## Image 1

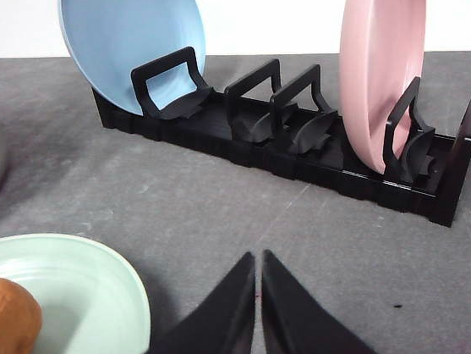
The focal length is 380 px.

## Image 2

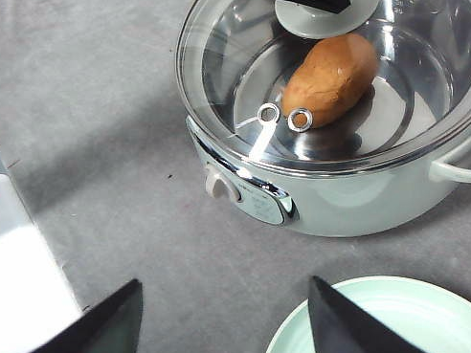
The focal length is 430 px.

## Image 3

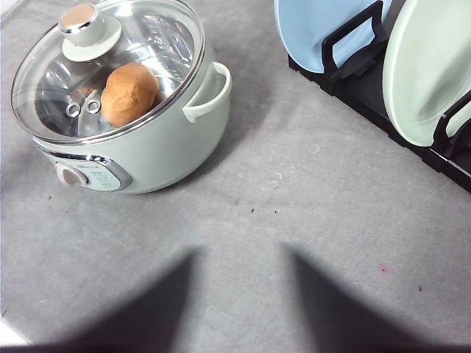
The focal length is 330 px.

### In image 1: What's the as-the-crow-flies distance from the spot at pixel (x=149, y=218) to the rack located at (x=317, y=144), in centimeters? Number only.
18.2

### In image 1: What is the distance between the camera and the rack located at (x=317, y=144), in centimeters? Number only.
39.1

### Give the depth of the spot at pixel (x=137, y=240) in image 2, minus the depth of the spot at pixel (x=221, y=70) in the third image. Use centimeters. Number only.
6.4

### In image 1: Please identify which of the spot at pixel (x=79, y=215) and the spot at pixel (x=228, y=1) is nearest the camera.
spot at pixel (x=79, y=215)

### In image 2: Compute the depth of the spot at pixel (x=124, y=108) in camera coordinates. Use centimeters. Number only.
53.1

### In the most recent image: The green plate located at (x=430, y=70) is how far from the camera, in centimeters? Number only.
37.0

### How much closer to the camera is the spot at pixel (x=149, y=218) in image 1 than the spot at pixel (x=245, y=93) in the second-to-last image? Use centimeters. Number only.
10.2

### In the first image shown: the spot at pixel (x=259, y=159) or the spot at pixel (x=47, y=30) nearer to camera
spot at pixel (x=259, y=159)

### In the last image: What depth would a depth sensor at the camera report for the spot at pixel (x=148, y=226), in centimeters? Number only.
43.2

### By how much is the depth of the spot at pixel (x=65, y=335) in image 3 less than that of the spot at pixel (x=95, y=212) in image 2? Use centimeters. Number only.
8.7

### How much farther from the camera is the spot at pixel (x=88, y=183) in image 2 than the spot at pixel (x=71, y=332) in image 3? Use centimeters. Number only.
10.6

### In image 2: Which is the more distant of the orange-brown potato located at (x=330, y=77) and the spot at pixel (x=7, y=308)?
spot at pixel (x=7, y=308)

